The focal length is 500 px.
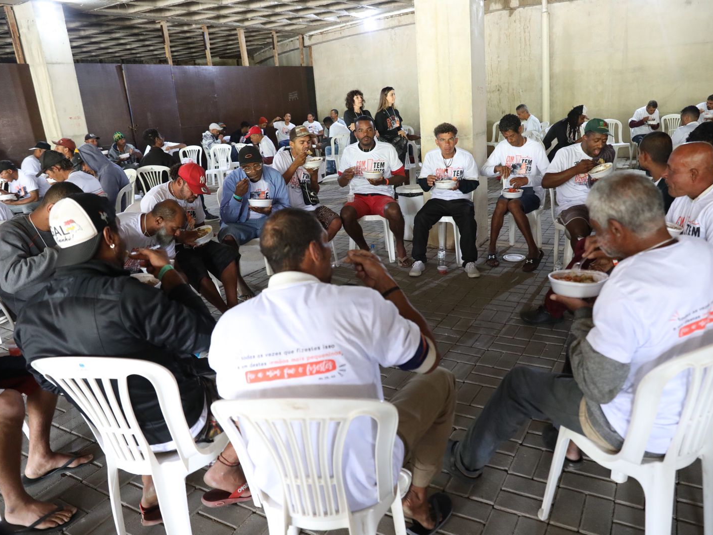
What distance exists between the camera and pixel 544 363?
298 cm

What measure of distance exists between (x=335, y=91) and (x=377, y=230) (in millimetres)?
10742

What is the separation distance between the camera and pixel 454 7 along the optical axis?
4795 mm

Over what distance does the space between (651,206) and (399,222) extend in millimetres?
3339

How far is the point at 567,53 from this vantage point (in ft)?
35.2

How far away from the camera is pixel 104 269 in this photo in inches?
71.2

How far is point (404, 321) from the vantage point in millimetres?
1473

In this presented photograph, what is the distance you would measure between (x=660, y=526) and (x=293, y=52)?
1797cm

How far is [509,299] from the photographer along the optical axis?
3.96m

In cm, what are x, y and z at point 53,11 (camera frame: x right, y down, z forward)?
(-549, -465, 933)

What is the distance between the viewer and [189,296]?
2.08 m

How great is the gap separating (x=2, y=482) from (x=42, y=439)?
342mm

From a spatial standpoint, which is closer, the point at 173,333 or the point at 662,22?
the point at 173,333

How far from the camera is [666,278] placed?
1.44 metres

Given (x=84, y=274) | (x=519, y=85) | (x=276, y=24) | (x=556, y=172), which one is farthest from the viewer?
(x=276, y=24)

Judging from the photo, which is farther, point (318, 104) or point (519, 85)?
point (318, 104)

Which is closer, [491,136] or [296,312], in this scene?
[296,312]

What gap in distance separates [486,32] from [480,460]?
1170cm

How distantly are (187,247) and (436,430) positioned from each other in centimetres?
273

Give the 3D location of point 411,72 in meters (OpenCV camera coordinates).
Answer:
(1.49, -5.28, 13.63)

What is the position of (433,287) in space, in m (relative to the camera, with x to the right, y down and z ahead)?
(0.67, 0.17, 4.36)

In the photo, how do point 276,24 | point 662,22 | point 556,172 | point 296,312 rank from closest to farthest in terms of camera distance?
point 296,312 → point 556,172 → point 662,22 → point 276,24

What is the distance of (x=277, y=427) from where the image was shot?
1.33 m
